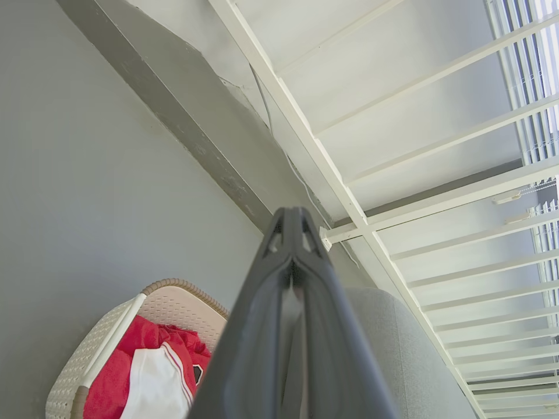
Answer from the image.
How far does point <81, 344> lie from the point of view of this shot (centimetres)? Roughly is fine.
38 centimetres.

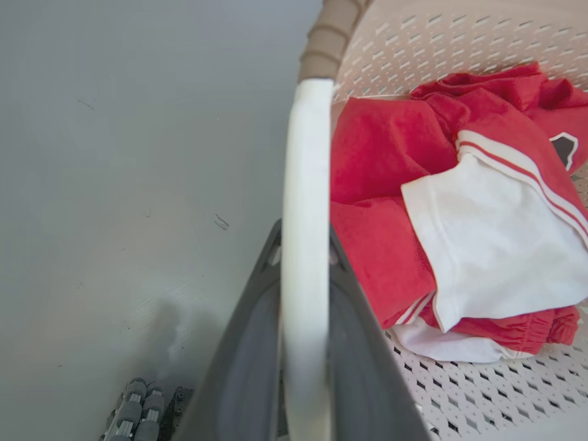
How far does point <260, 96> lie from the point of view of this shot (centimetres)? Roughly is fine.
31 centimetres.

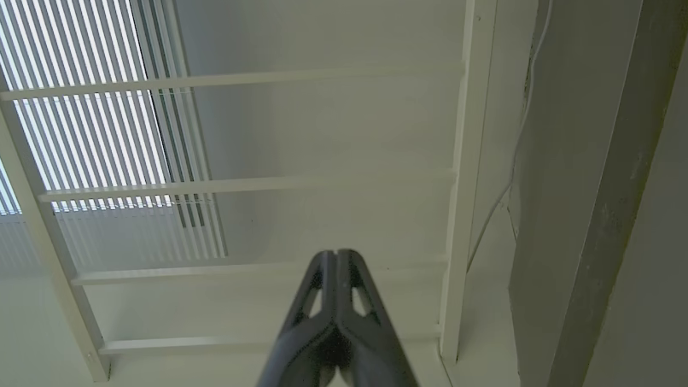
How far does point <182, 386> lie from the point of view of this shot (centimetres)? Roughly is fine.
96 centimetres.

